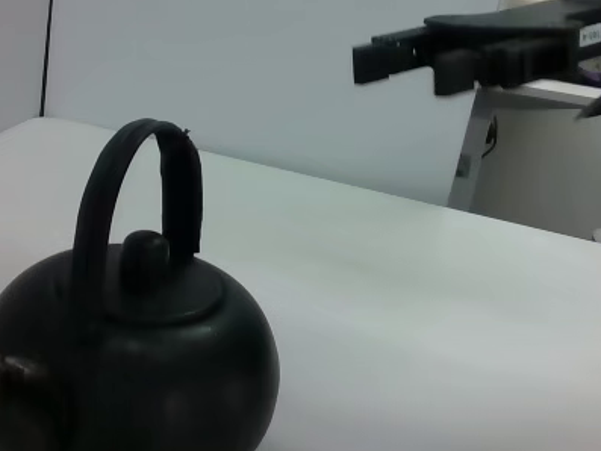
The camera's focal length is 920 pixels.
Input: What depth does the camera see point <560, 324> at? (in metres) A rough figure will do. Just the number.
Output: 0.65
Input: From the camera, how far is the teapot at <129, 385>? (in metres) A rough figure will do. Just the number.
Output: 0.36
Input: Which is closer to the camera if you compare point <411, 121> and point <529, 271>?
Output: point <529, 271>
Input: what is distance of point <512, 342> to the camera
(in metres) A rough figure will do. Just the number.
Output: 0.61
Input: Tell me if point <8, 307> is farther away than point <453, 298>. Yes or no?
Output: no
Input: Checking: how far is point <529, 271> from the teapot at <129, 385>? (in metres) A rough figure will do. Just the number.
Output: 0.44
